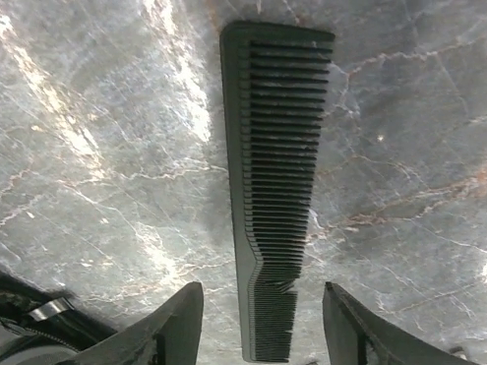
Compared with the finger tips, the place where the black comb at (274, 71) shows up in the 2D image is higher.
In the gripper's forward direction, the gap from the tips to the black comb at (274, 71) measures 2 centimeters.
